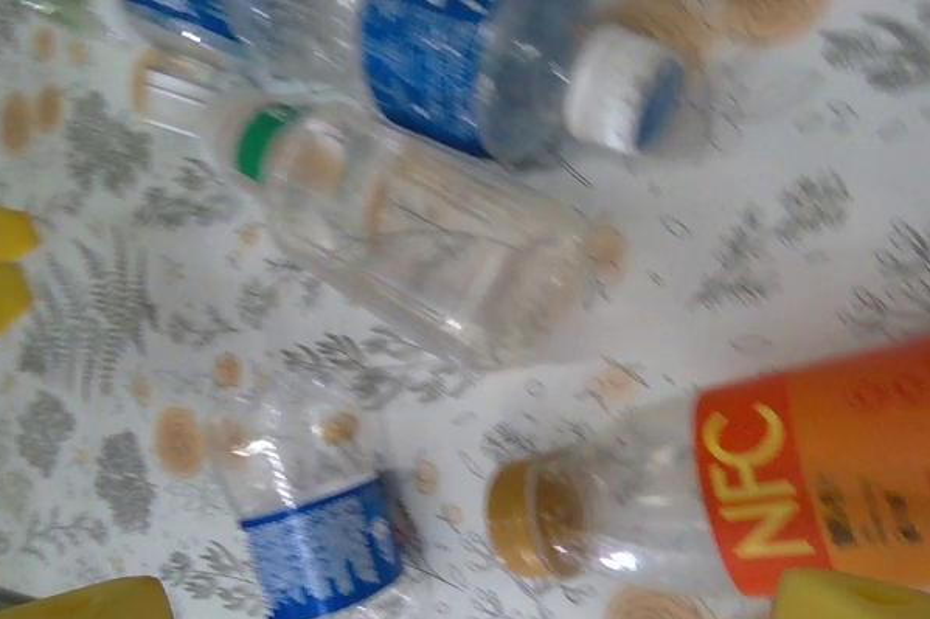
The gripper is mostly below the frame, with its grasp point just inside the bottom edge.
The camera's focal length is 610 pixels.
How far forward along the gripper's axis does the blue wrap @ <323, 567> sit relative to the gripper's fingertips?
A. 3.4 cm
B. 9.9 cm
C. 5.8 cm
B
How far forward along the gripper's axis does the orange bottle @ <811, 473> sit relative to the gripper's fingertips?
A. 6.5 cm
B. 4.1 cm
B
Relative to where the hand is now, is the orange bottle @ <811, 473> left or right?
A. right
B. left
A
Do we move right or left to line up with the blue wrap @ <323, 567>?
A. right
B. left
B
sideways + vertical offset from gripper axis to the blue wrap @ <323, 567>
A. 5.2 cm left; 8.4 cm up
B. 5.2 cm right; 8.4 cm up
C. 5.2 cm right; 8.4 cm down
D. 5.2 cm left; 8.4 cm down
D
